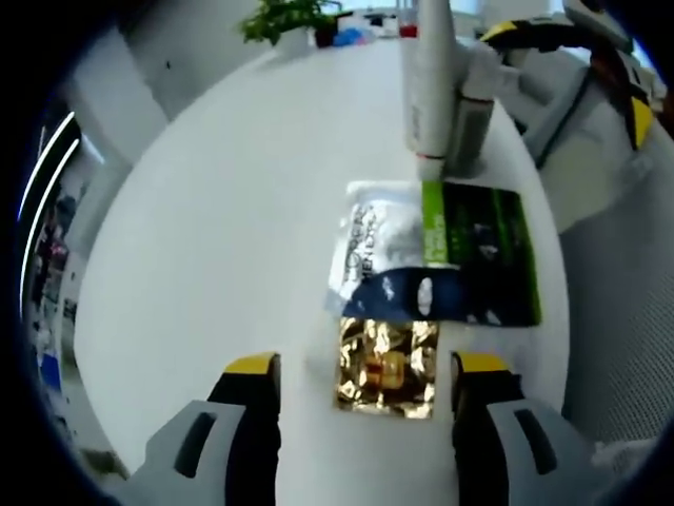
In this picture, how far from the camera is point (382, 132)?
Answer:
22 cm.
What distance separates point (297, 289) from the camera?
Answer:
16 cm.
does point (334, 96) sit closer to the lens than point (290, 369) does
Answer:
No.
